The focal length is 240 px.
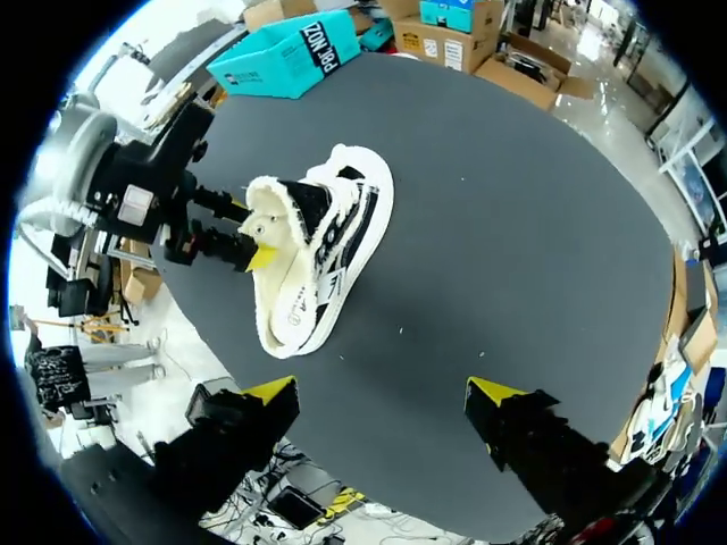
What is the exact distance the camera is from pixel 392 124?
12.00 inches

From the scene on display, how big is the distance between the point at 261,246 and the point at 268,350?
10.9 cm

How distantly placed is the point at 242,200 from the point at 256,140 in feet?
0.475

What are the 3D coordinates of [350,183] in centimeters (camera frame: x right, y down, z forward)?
(-2.8, -10.5, 21.8)

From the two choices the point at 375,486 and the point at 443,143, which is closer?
the point at 375,486

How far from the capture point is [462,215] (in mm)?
268

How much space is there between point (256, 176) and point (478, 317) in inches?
15.60

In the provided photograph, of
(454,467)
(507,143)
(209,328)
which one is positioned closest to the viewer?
(454,467)

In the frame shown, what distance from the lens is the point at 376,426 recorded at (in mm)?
249

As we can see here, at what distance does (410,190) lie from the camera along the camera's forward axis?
0.928 feet

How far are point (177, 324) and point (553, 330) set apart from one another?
1993 mm

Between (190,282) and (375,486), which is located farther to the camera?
(190,282)

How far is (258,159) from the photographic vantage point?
339 mm

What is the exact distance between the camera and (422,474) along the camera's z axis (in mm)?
231

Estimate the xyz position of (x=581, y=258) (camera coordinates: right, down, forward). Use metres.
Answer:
(0.273, -0.042, 0.234)

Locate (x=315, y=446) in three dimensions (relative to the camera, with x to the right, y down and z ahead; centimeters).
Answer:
(-8.3, 20.5, 25.6)

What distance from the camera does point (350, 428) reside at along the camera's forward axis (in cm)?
25.3

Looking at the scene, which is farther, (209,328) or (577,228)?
(209,328)

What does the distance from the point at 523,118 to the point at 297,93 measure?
433mm

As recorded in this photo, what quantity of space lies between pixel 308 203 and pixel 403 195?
147 mm

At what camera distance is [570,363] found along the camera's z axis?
22.0 centimetres

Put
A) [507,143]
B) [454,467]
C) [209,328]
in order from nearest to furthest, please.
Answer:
[454,467] < [507,143] < [209,328]

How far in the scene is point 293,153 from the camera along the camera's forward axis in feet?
1.067
